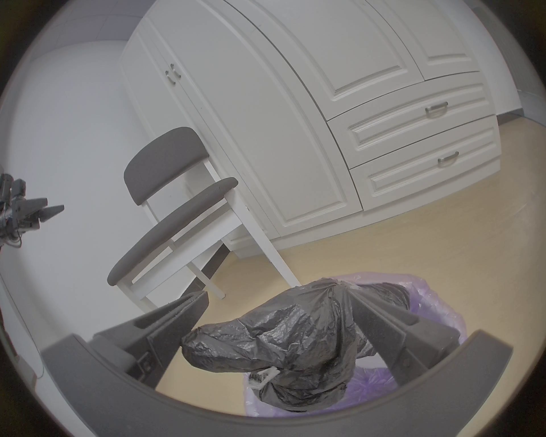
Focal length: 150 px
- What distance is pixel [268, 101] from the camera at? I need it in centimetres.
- Approximately 42.8 centimetres
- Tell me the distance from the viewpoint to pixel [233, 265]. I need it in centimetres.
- Approximately 94.7 centimetres
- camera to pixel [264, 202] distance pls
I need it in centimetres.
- Approximately 66.2 centimetres
